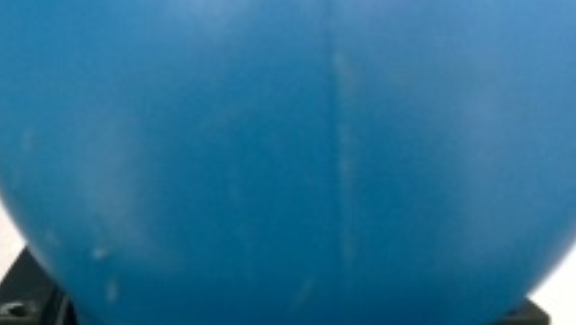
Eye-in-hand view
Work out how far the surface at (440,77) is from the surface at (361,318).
About 0.8 inches, straight-line.
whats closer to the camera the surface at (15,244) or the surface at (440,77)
the surface at (440,77)
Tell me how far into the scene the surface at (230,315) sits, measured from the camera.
1.9 inches.
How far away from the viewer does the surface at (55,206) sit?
About 1.8 inches.
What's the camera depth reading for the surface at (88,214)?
About 1.8 inches from the camera.
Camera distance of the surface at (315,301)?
Roughly 1.9 inches from the viewpoint.
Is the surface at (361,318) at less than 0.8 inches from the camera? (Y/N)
N
